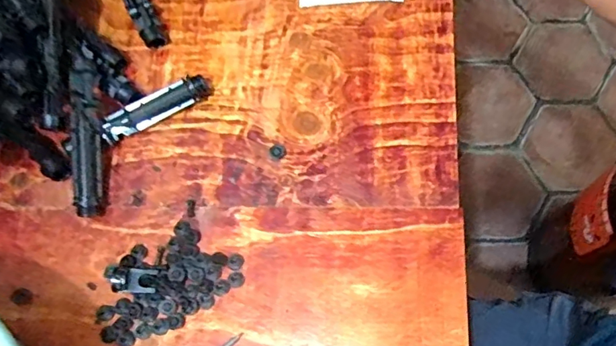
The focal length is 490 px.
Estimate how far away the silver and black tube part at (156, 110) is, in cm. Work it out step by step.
Edges: (102, 135), (208, 81)
Physical size ~ 11.6 cm
Size in the image = sqrt((208 - 102)**2 + (135 - 81)**2) = 119 px
Depth = focal length * physical size / size in the image = 490 * 11.6 / 119 = 47.8 cm
